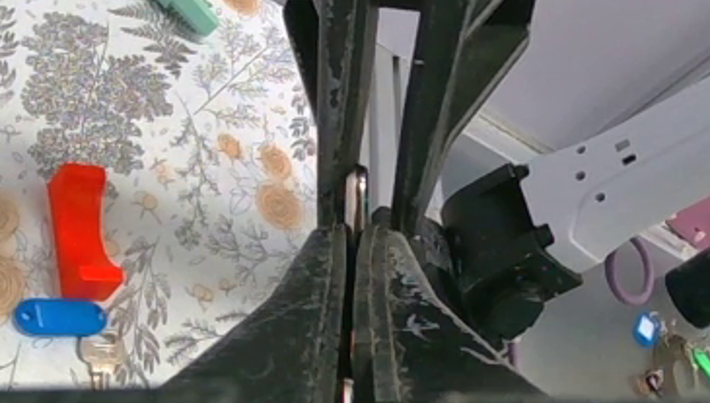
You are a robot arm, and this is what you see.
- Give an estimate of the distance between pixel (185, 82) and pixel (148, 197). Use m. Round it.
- 0.12 meters
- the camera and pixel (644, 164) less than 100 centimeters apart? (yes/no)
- Yes
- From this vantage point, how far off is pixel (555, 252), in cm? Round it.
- 50 centimeters
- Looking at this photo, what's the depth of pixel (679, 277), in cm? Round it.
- 89 centimeters
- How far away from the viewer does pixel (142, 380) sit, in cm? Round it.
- 46 centimeters
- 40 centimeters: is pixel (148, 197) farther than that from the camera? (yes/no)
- Yes
